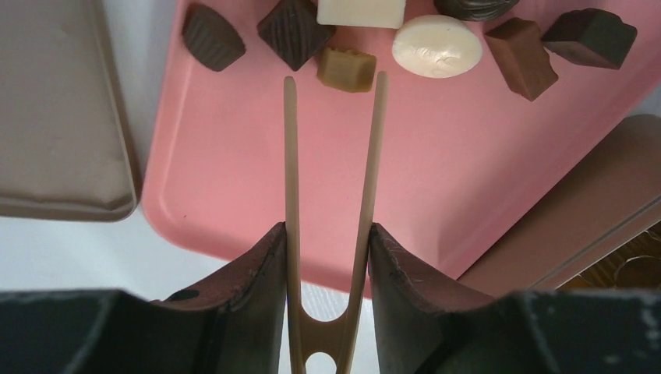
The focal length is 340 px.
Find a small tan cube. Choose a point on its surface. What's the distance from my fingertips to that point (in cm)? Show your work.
Where the fingertips would meet: at (328, 228), depth ≈ 14.9 cm
Small tan cube: at (347, 68), depth ≈ 14.9 cm
Forward = object depth - fingertip depth = 14.9 - 14.9 = 0.0 cm
Right of the fingertips ≈ 0.8 cm
Down from the fingertips ≈ -7.1 cm
Straight-line distance = √(forward² + right² + down²) = √(0.0² + 0.8² + (-7.1)²) = 7.1 cm
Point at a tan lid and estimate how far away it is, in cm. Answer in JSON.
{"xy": [55, 116], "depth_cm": 17.8}
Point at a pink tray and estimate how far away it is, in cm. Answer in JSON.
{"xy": [436, 171], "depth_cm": 20.6}
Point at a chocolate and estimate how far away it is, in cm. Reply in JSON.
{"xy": [434, 46], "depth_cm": 14.6}
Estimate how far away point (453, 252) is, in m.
0.25
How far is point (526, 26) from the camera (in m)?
0.14
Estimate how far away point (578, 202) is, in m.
0.19
